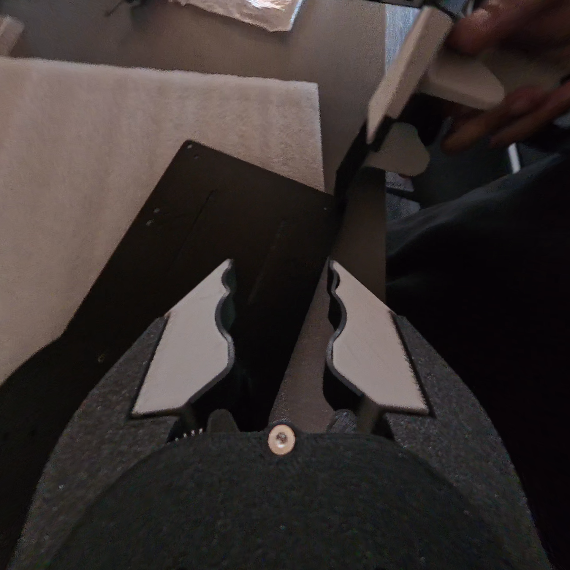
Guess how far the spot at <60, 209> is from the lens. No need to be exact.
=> 16 centimetres
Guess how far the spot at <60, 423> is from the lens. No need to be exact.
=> 13 centimetres
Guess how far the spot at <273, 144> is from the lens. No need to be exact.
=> 20 centimetres
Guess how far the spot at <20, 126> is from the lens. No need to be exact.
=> 18 centimetres
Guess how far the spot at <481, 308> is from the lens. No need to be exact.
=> 14 centimetres
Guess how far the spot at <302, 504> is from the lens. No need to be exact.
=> 4 centimetres
